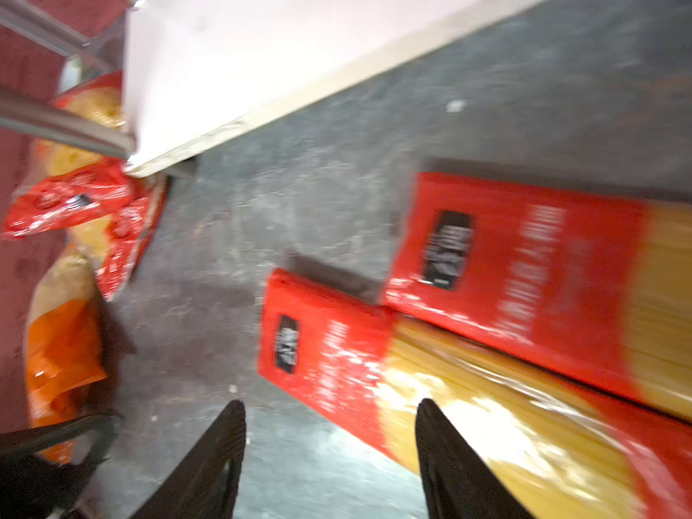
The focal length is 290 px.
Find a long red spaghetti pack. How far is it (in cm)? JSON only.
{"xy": [597, 285], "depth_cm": 12.8}
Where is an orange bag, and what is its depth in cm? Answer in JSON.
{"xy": [61, 330], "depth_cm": 36.8}
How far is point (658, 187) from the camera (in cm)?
14.0
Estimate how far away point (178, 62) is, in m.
0.25
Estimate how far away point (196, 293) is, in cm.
31.8
